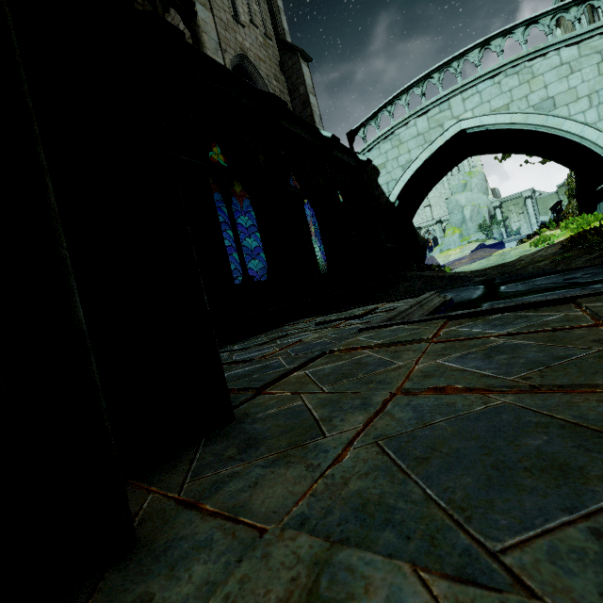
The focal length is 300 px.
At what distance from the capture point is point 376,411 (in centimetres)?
113

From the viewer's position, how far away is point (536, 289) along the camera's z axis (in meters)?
5.00

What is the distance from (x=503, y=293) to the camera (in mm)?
5531

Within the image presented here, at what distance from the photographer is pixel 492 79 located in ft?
35.7

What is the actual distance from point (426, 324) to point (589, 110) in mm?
12520

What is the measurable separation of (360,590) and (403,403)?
0.79 meters

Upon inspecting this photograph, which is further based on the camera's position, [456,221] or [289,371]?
[456,221]

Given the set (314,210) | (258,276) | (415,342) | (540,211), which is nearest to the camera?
(415,342)

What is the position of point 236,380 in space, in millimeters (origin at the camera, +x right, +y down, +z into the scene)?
(-454, 553, 2119)

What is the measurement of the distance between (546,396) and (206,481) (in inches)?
43.6

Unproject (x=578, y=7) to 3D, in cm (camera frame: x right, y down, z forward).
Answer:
(881, -938, 960)

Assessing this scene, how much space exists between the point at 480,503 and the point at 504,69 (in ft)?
48.5

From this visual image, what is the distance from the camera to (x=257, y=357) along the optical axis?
294 cm

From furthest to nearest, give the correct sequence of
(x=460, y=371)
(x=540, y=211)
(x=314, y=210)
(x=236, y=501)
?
(x=540, y=211)
(x=314, y=210)
(x=460, y=371)
(x=236, y=501)

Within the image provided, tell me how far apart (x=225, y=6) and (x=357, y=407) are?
17.2m

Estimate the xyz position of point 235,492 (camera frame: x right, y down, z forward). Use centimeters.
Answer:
(-18, 53, 83)

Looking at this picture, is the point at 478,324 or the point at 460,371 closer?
the point at 460,371

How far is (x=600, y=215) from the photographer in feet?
36.2

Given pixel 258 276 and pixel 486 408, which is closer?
pixel 486 408

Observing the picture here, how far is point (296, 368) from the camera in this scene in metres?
2.07

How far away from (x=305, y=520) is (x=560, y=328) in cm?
168

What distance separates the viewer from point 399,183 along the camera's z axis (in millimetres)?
13078

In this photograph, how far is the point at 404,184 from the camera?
42.5 feet
